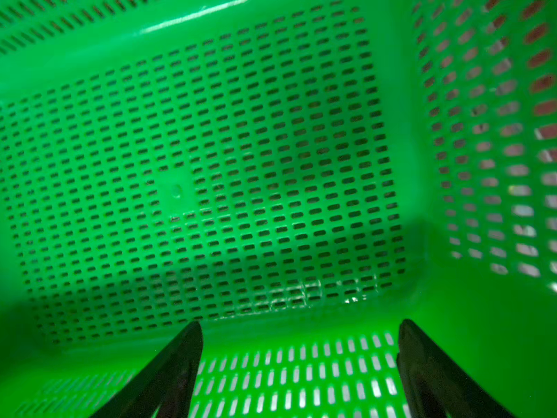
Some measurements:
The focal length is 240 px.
- the green basket @ column 182, row 145 offset left or right of the jaws: 9 cm left.
- jaw tips to the green basket @ column 182, row 145 forward along the tool axis: 13 cm.
